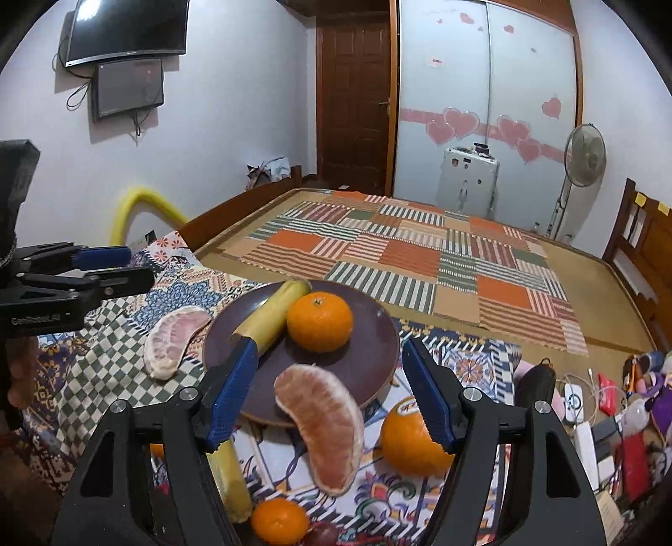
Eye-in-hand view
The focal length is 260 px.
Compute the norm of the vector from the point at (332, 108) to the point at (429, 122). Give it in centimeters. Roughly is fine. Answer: 118 cm
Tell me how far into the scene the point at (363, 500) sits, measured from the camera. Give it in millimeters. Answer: 139 mm
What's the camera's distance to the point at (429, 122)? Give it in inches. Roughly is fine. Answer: 63 in
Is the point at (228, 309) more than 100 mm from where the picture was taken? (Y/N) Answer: Y
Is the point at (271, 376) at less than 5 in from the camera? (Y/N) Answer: N
